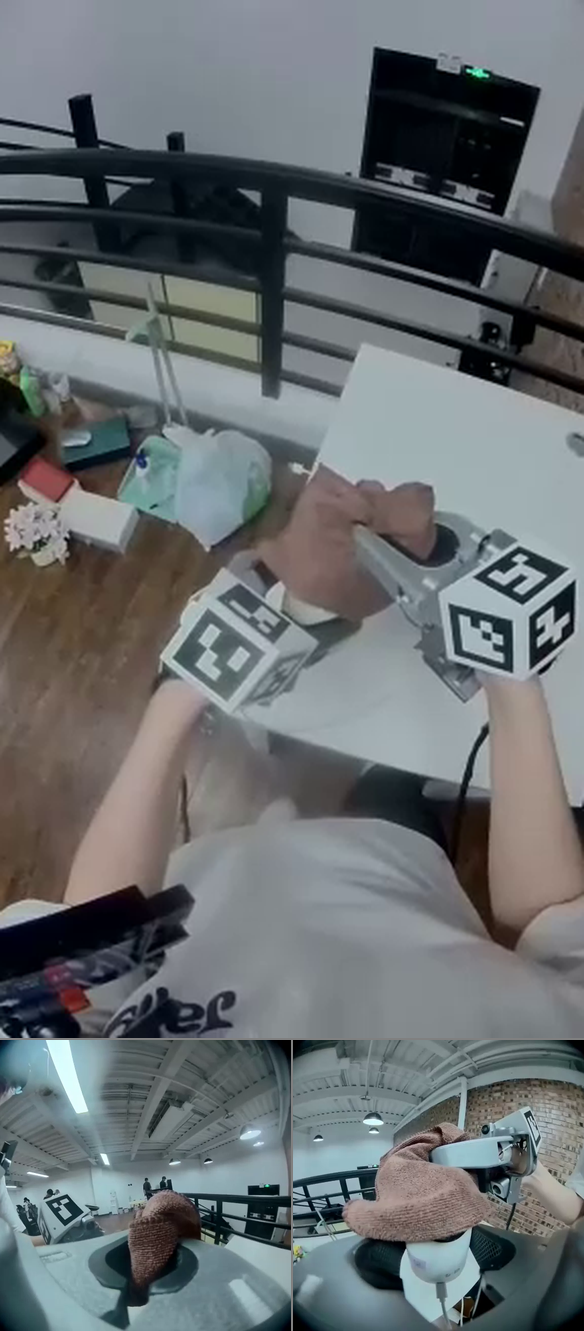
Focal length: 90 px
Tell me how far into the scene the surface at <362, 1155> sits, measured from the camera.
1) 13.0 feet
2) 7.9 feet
1

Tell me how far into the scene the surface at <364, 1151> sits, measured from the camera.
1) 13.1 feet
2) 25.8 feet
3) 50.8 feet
1

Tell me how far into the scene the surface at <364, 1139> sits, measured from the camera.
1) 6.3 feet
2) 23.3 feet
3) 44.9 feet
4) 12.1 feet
4

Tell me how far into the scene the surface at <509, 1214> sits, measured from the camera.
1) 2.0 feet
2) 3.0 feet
2

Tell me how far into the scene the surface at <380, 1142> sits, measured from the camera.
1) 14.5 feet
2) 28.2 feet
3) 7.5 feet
1

